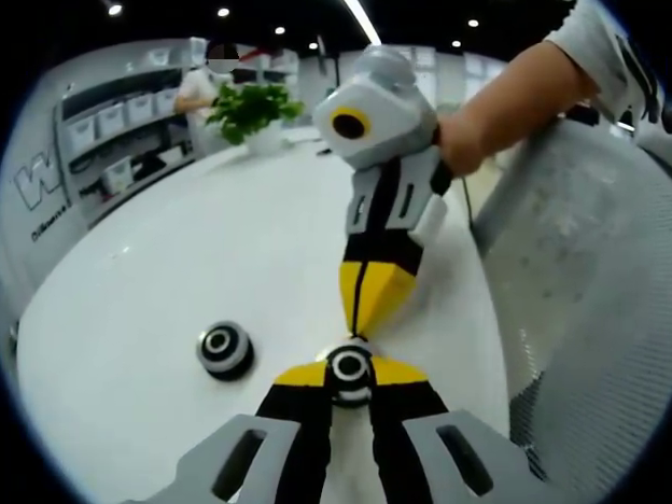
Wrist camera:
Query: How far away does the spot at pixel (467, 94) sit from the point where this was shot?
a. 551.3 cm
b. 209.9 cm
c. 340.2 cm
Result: c
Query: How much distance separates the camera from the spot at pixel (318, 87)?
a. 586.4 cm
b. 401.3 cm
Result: b
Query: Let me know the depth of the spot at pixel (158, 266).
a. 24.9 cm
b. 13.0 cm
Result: a
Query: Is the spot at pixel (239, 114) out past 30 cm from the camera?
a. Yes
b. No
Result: a
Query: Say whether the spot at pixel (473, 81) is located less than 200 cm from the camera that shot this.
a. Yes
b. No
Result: b
